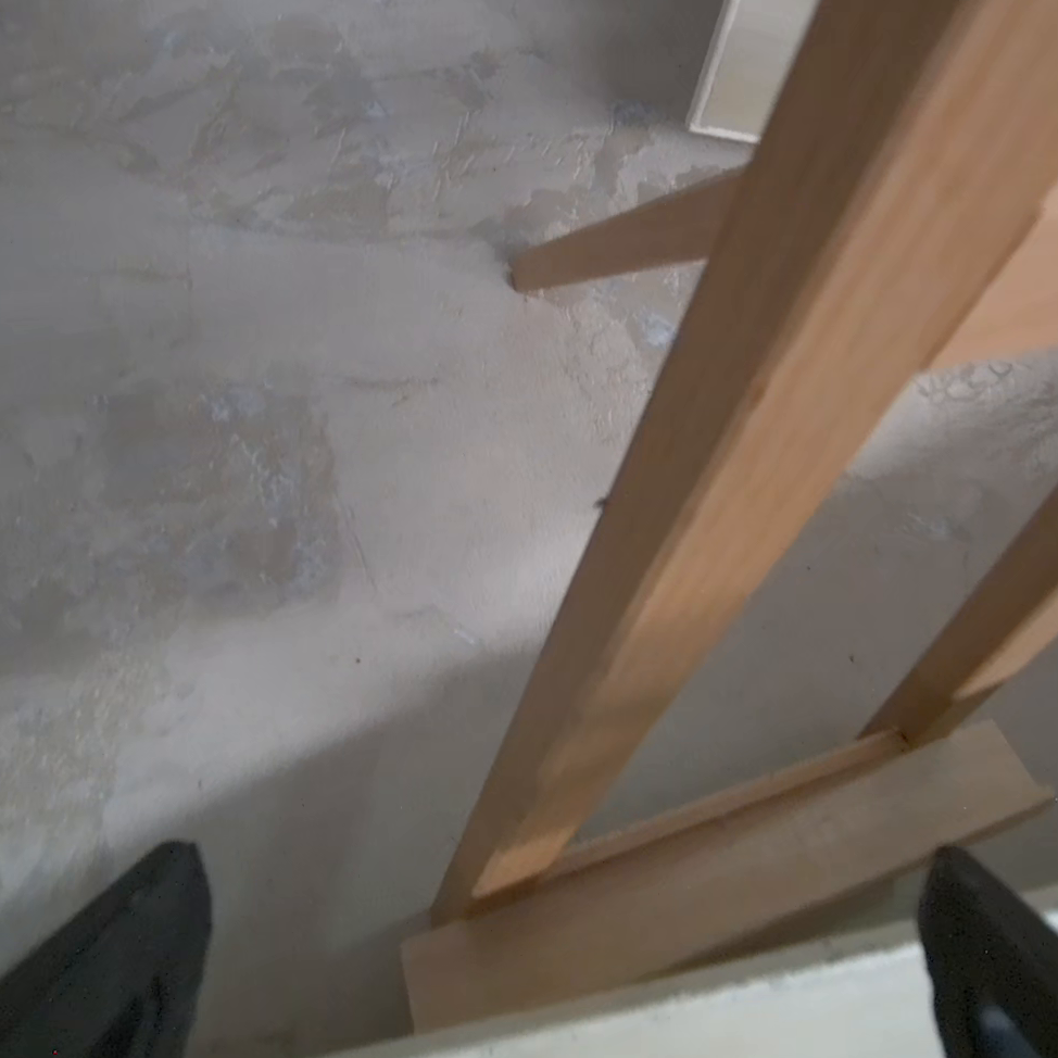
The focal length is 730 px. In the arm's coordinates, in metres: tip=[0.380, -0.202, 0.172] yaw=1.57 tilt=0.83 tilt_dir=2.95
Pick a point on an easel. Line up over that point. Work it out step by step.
Easel: pixel (970, 202)
Going straight down, the gripper lands at: (514, 837)
Error right in the picture ≈ 0.020 m
Error up in the picture ≈ 0.056 m
Picture right, in the arm's axes = (cos(yaw), sin(yaw)) = (cos(1.57), sin(1.57)) = (0.001, 1.000)
Picture up, in the arm's axes = (-sin(yaw), cos(yaw)) = (-1.000, 0.001)
Move = error right × picture right + error up × picture up = 0.020 × (0.001, 1.000) + 0.056 × (-1.000, 0.001) = (-0.056, 0.020) m
Goal = tip + move = (0.380, -0.202) + (-0.056, 0.020) = (0.324, -0.182) m
Length of the move = √((-0.056)² + 0.020²) = 0.059 m
Already lined up (within 0.02 m)? 0.059 ≥ 0.02, so no
